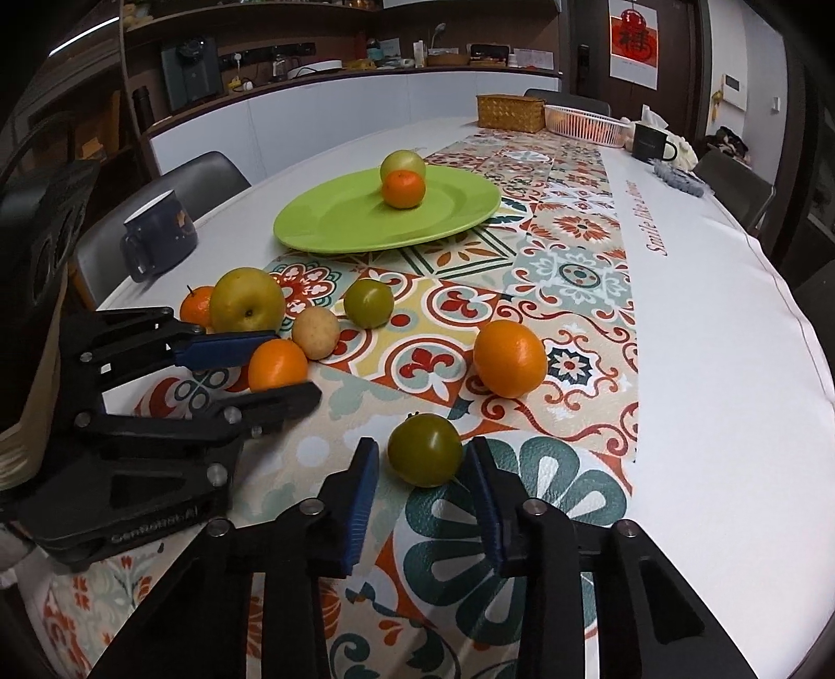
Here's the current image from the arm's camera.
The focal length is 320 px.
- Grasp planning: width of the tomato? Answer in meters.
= 0.028
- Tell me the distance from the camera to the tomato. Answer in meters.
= 0.109
